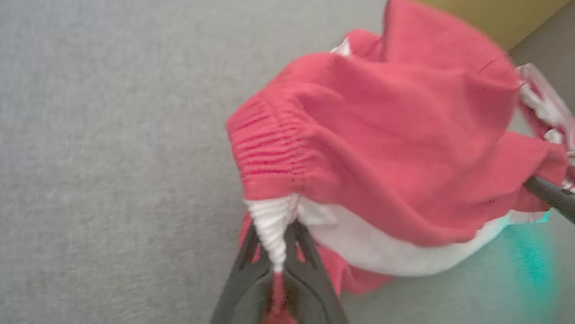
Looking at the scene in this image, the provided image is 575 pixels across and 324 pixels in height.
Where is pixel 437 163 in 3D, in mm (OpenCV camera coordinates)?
(74, 1, 159)

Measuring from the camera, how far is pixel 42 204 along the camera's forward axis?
4.57 inches

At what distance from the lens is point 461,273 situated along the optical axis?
0.220 metres

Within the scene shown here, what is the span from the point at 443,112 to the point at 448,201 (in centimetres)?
5.2

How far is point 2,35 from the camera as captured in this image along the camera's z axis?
0.469 feet

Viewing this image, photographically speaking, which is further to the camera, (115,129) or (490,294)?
(490,294)

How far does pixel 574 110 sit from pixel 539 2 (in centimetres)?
31.0

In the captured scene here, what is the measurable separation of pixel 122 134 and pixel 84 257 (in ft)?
0.191

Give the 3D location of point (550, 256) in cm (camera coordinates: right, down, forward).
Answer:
(26.0, 9.2, 30.3)

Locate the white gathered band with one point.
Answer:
(274,233)

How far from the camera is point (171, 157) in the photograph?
0.497ft

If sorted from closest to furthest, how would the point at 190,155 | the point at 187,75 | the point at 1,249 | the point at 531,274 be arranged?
1. the point at 1,249
2. the point at 190,155
3. the point at 187,75
4. the point at 531,274

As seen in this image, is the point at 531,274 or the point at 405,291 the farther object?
the point at 531,274

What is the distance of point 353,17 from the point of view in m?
0.332

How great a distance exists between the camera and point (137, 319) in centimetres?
11.4

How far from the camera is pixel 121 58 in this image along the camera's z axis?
0.167m

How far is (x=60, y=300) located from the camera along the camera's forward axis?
10.5 centimetres

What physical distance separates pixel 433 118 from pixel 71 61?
17.5 centimetres
